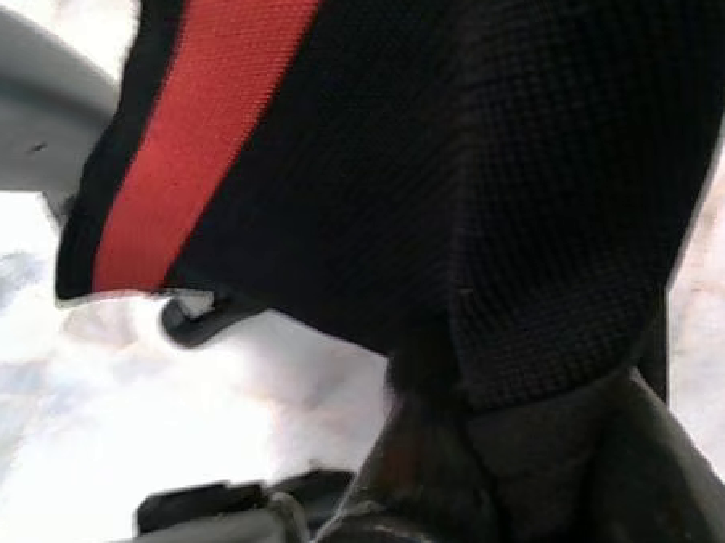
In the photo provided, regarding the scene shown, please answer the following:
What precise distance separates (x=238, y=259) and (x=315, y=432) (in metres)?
0.65

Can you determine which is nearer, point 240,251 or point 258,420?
point 240,251

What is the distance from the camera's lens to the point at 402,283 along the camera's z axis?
97mm

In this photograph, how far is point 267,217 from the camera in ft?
0.36

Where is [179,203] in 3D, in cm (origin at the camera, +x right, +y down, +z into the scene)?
(-3.3, -1.2, 12.2)

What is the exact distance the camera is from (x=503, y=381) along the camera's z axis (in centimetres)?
6.3

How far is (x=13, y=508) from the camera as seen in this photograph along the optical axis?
808mm

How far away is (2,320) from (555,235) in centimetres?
94.8

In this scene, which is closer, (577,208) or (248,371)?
(577,208)

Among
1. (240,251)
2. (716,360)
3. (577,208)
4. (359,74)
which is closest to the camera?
(577,208)

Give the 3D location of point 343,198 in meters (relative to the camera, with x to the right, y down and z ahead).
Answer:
(-0.003, -0.011, 0.099)

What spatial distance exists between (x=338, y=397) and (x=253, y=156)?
26.09 inches

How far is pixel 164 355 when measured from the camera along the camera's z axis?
0.82 metres

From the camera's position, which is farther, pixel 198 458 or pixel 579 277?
pixel 198 458

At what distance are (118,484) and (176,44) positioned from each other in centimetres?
78.6

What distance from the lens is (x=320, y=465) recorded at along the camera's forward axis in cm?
74.2

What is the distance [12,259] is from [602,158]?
3.161ft

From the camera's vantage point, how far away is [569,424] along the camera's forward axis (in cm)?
6.0

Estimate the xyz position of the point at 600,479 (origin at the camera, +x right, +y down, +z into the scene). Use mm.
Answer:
(22, 19, 58)

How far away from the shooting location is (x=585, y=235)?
5.8cm

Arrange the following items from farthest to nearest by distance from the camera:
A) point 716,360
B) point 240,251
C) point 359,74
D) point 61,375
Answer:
point 61,375 → point 716,360 → point 240,251 → point 359,74

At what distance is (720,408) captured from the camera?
2.186 feet
